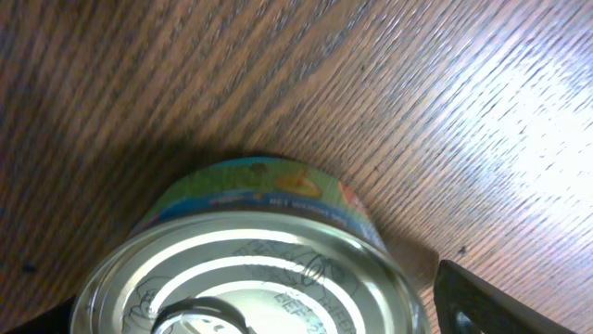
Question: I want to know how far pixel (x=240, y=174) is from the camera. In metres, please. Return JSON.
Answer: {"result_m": 0.070}

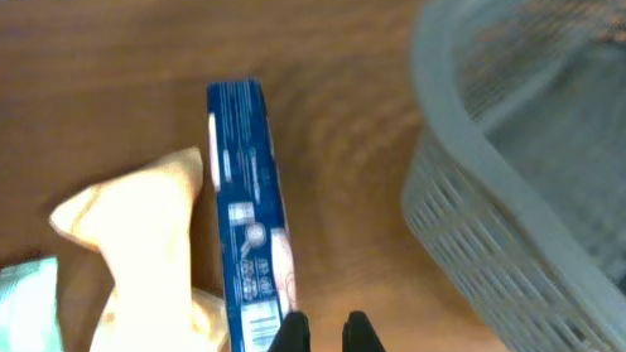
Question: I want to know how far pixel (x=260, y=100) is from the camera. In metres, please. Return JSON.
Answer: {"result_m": 0.408}

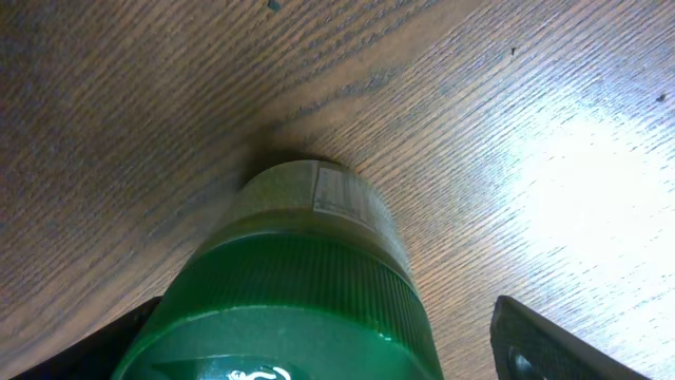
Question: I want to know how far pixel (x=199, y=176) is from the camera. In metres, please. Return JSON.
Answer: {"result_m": 0.135}

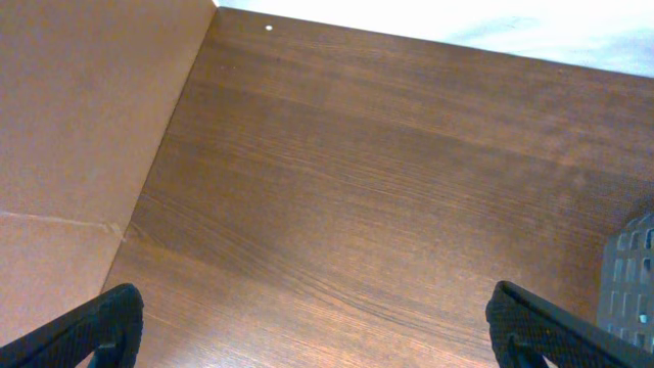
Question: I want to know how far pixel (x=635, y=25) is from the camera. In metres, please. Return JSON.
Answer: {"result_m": 0.388}

